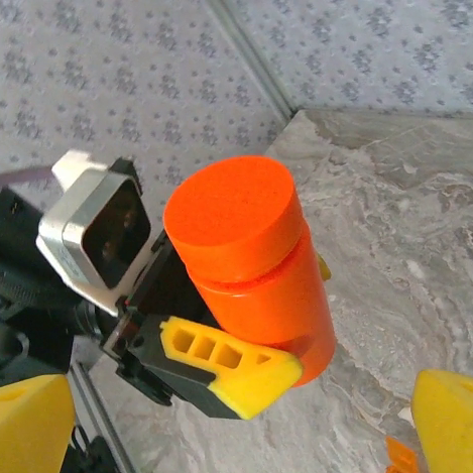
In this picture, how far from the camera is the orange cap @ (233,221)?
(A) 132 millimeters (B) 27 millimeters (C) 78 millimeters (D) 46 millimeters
A
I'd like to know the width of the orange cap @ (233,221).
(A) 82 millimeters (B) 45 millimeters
B
